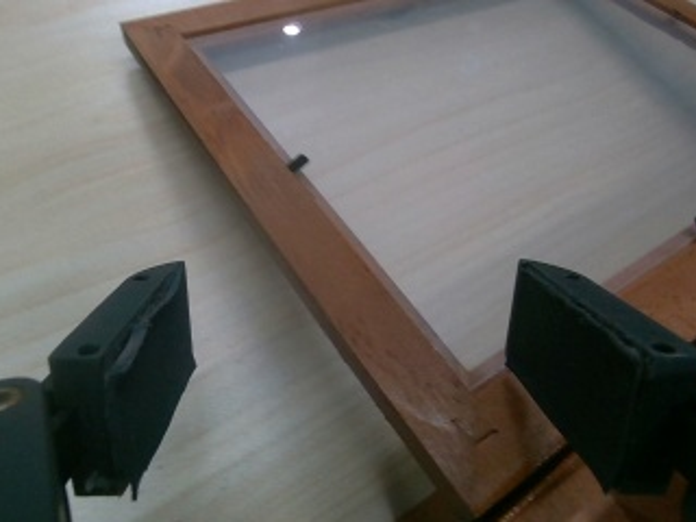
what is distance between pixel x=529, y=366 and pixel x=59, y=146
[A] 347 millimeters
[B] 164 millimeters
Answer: B
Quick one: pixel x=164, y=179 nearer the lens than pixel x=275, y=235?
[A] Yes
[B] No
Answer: B
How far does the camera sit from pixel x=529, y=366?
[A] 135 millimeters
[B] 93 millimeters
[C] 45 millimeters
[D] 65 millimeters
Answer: B
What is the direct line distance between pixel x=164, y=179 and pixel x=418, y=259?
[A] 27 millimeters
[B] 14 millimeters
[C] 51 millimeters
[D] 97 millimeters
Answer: D
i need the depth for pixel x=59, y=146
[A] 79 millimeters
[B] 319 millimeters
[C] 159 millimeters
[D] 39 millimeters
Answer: C
